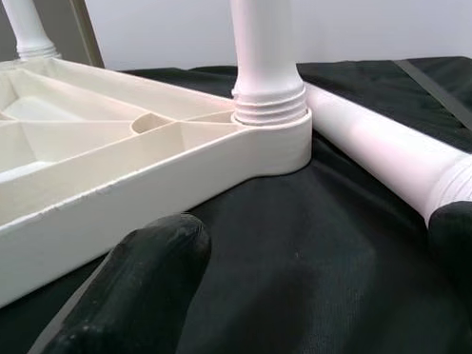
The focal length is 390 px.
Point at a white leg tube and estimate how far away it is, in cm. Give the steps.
Position in the image: (432, 174)
Edge pixels: (418, 211), (443, 143)
Span in the image = sqrt((443 - 418)^2 + (211 - 143)^2) = 72 px
True span ≈ 3.4 cm
Distance from the camera = focal length * true span / span in the image = 390 * 3.4 / 72 = 18.4 cm
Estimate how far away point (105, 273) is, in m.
0.067
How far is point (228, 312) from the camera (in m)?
0.149
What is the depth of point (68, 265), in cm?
17.0
